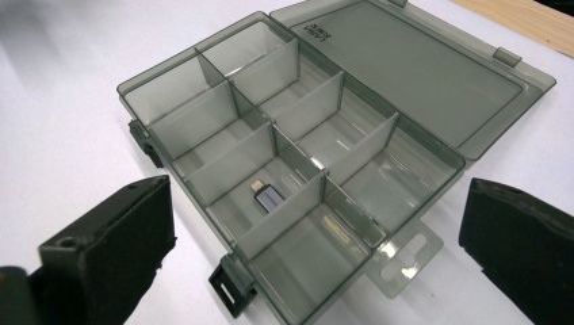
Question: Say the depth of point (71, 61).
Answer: 29.0 cm

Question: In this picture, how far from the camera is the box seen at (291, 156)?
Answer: 19.1 cm

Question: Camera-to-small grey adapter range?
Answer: 19.7 cm

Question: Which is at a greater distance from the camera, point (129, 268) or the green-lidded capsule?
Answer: not visible

